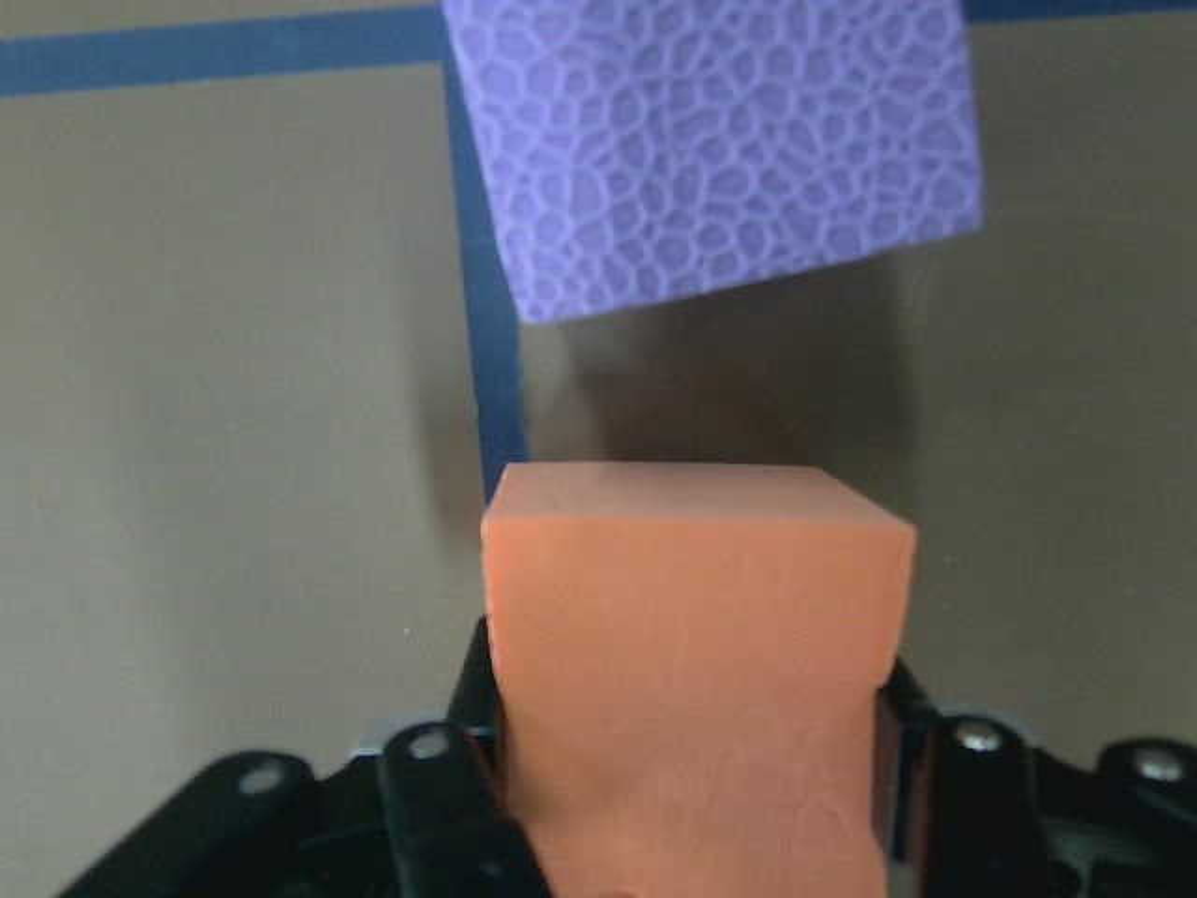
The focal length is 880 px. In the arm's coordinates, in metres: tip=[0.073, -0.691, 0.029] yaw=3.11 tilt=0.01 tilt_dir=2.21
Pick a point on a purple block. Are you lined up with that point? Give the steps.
Purple block: pixel (711, 150)
Going straight down, the gripper lands at: (676, 658)
Error right in the image ~ 0.002 m
Error up in the image ~ 0.083 m
Image right, in the arm's axes = (cos(yaw), sin(yaw)) = (cos(3.11), sin(3.11)) = (-1.000, 0.032)
Image up, in the arm's axes = (-sin(yaw), cos(yaw)) = (-0.032, -1.000)
Move = error right * image right + error up * image up = 0.002 * (-1.000, 0.032) + 0.083 * (-0.032, -1.000) = (-0.005, -0.083) m
New position = tip + move = (0.073, -0.691) + (-0.005, -0.083) = (0.068, -0.774) m
Length of the move = sqrt((-0.005)**2 + (-0.083)**2) = 0.083 m
Lined up (within 0.02 m)? 0.083 >= 0.02, so no
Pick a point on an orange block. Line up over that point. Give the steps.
Orange block: pixel (692, 580)
Going straight down, the gripper lands at: (676, 658)
Error right in the image ~ 0.001 m
Error up in the image ~ 0.026 m
Image right, in the arm's axes = (cos(yaw), sin(yaw)) = (cos(3.11), sin(3.11)) = (-1.000, 0.032)
Image up, in the arm's axes = (-sin(yaw), cos(yaw)) = (-0.032, -1.000)
Move = error right * image right + error up * image up = 0.001 * (-1.000, 0.032) + 0.026 * (-0.032, -1.000) = (-0.002, -0.026) m
New position = tip + move = (0.073, -0.691) + (-0.002, -0.026) = (0.071, -0.717) m
Length of the move = sqrt((-0.002)**2 + (-0.026)**2) = 0.026 m
Already lined up (within 0.02 m)? 0.026 >= 0.02, so no
